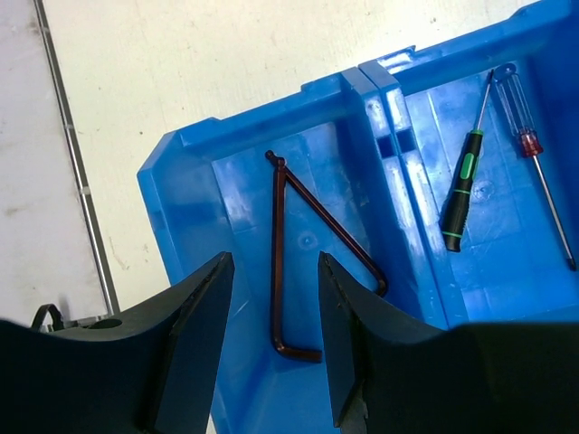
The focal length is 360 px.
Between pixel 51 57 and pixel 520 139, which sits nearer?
pixel 520 139

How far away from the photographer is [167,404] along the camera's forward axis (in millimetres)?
73

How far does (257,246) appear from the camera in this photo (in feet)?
1.056

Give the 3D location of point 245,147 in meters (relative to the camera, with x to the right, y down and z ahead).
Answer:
(-0.039, -0.065, 0.310)

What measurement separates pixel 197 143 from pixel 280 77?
98 mm

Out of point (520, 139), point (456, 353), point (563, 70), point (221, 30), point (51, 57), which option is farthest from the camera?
point (51, 57)

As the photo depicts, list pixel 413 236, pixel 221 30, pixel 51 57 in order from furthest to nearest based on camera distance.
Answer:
pixel 51 57
pixel 221 30
pixel 413 236

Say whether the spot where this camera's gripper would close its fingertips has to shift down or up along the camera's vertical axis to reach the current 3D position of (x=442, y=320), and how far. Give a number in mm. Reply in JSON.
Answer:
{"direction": "down", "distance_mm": 38}

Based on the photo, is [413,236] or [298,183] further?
[298,183]

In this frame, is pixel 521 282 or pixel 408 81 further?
pixel 521 282

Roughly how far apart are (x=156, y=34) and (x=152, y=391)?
13.50 inches

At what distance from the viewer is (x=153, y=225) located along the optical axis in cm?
21.8

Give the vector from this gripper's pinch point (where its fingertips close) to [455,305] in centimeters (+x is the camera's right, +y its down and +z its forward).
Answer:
(9.8, 2.9, 4.6)

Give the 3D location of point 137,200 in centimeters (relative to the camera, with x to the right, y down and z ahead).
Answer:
(-14.6, -2.1, 33.7)

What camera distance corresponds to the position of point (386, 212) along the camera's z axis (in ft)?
0.731

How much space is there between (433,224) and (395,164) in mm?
39

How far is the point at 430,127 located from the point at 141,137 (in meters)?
0.259

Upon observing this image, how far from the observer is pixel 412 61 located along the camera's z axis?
24.5 centimetres

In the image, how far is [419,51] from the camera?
245 mm

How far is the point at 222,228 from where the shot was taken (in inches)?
11.91

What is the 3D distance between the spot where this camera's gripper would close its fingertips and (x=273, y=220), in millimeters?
168

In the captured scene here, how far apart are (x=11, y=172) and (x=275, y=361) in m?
0.323

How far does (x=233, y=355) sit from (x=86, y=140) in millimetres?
251

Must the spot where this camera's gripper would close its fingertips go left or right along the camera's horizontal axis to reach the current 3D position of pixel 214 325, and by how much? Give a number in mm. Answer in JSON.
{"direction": "left", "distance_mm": 18}

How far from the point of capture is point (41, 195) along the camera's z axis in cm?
35.0

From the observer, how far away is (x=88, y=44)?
33.4 cm

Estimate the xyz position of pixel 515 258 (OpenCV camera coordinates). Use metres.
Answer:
(0.186, 0.029, 0.289)
